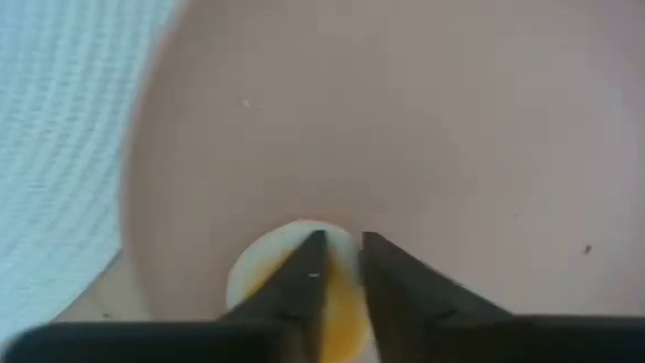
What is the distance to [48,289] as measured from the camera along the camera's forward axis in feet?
0.424

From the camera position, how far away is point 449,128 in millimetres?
123

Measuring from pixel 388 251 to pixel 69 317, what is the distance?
0.126 m

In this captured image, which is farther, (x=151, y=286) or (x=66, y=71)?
(x=151, y=286)

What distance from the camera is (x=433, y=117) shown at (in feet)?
0.401

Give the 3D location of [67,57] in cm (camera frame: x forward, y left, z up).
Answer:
(11.2, 8.0, 3.9)

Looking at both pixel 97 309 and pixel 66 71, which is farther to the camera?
pixel 97 309

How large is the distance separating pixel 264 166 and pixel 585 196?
113mm

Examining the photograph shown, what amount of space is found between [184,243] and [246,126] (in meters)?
0.048

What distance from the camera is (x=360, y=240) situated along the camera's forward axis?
13.1 centimetres

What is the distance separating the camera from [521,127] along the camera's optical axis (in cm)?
12.4

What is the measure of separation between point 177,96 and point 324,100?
0.047m

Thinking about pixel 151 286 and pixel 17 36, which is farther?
pixel 151 286

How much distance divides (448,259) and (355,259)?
0.118 feet

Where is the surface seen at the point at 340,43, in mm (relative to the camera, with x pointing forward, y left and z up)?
(116, -6, 44)

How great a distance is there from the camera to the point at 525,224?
132 millimetres

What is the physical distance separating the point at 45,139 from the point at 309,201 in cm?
9.0

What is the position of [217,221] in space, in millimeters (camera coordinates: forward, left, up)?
(128, 37, -14)

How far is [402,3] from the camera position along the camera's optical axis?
4.49 inches

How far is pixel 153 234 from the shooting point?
12.8 cm

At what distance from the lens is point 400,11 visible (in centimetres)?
11.4
